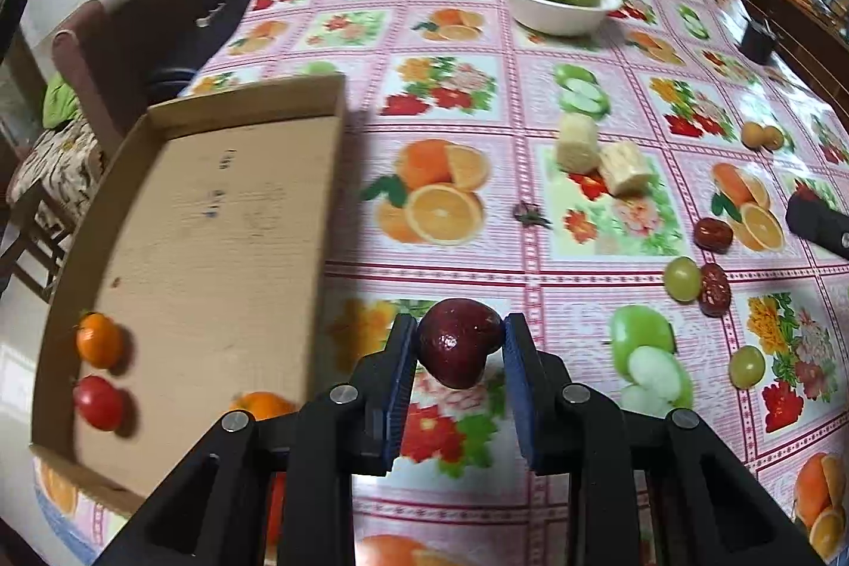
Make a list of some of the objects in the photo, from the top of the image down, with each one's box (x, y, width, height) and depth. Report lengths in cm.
1. cardboard box: [31, 76, 314, 439]; 19.9 cm
2. banana piece: [556, 113, 44, 61]; 22.4 cm
3. banana piece: [599, 141, 53, 56]; 21.1 cm
4. red date: [693, 217, 40, 36]; 19.3 cm
5. green grape: [664, 256, 37, 46]; 17.5 cm
6. red date: [699, 263, 33, 54]; 16.7 cm
7. green grape: [729, 345, 37, 45]; 14.1 cm

